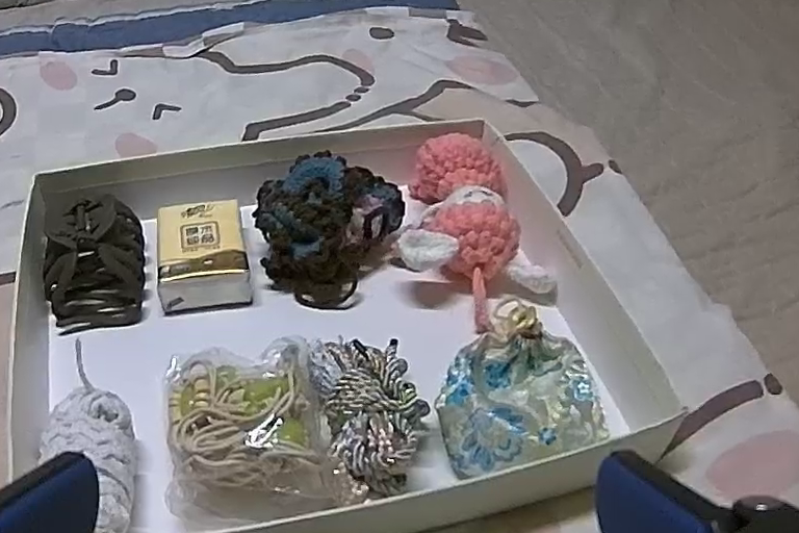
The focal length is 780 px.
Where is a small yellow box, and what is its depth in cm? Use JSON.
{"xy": [203, 258], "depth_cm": 45.4}
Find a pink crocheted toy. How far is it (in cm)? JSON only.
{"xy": [467, 211], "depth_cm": 46.2}
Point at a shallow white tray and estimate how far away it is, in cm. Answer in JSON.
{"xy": [582, 298], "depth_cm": 45.0}
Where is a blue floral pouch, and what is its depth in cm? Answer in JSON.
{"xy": [520, 407], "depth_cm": 38.5}
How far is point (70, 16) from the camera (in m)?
0.758
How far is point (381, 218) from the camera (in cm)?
48.6
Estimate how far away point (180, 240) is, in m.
0.465
